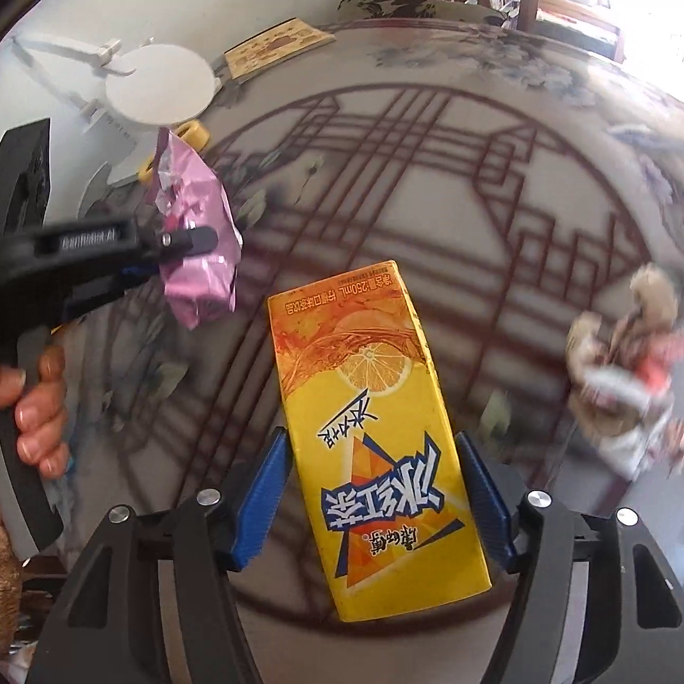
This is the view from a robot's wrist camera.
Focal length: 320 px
In the real world, how wide is the yellow box?
About 5.5 centimetres
Range to the yellow box?
About 10.9 centimetres
